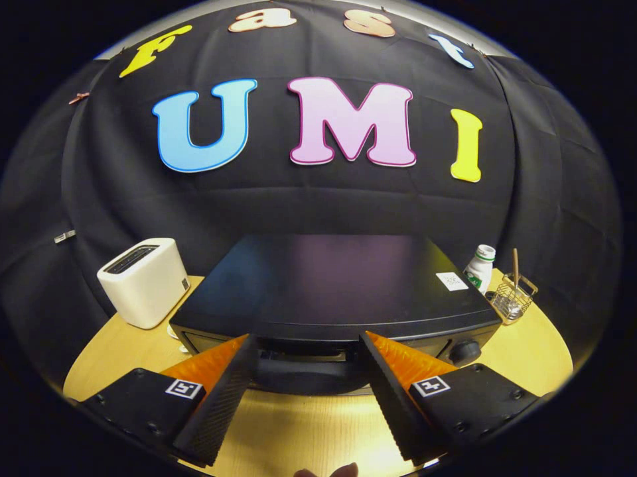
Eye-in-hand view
Next: depth of the spot at (398, 118) minus depth of the closed toaster oven at (335, 292).
In this image, the spot at (398, 118) is behind the closed toaster oven at (335, 292) by roughly 30.4 cm.
Camera distance of the spot at (184, 103)?
In this image, the depth of the spot at (184, 103) is roughly 42.1 cm.
Give me the range from the camera to the spot at (193, 256).
Seen from the camera, the spot at (193, 256) lies at a depth of 63.1 cm.
Judging by depth only, is the spot at (233, 300) nearer to the viewer than the spot at (309, 228)? Answer yes or no.
yes
Could you estimate how far the spot at (141, 173) is from the camera?
From the viewpoint of this photo, the spot at (141, 173) is 49.2 cm away.
How much distance separates the camera from the spot at (424, 220)?
In this image, the depth of the spot at (424, 220) is roughly 64.7 cm.
